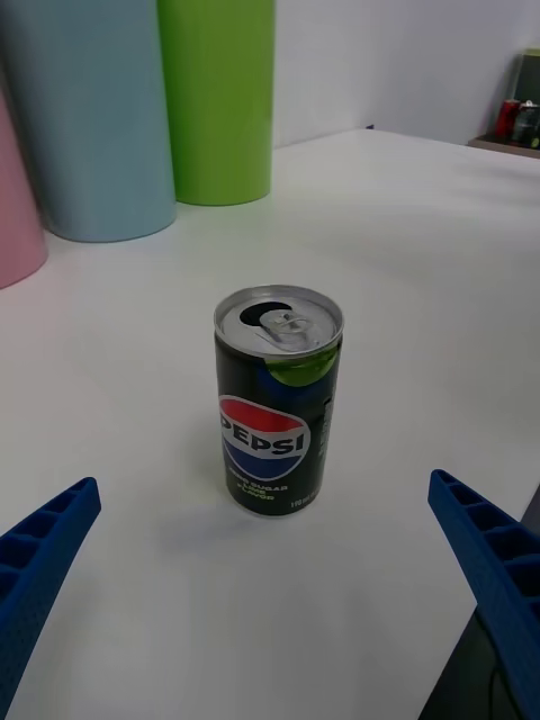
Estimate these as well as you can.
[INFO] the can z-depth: 17.2 centimeters
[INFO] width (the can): 4.9 centimeters
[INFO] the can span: 11.2 centimeters
